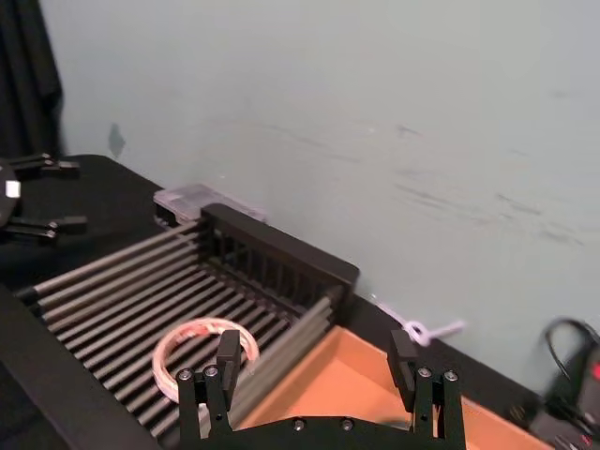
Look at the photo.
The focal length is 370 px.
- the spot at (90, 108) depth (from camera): 0.833 m
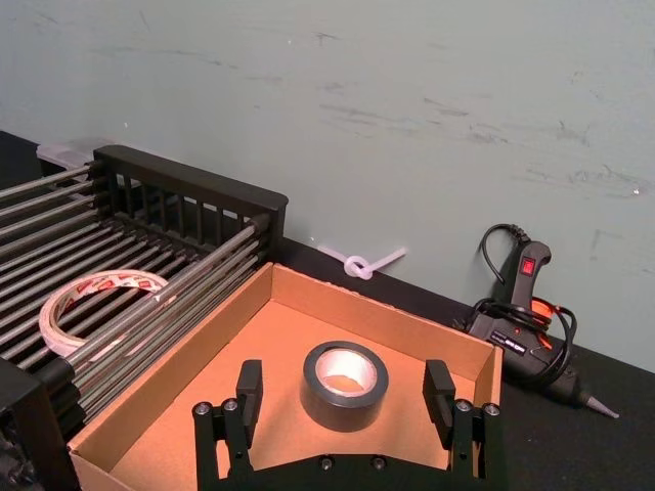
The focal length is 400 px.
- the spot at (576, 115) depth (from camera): 0.305 m
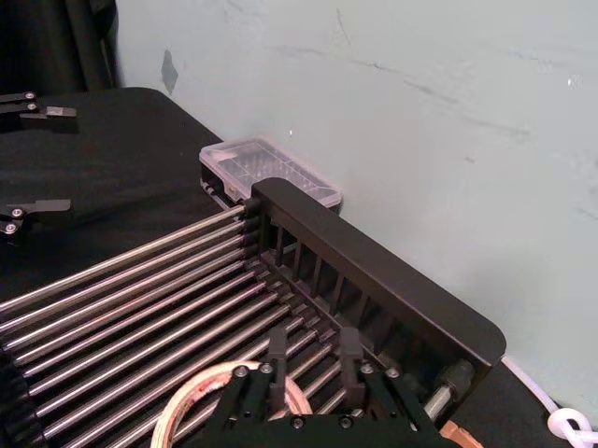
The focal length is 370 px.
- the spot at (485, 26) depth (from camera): 0.236 m
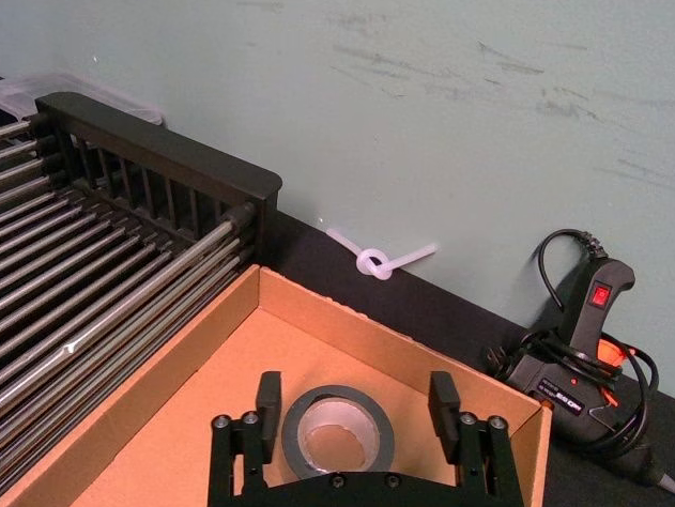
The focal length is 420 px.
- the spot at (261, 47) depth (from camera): 0.330 m
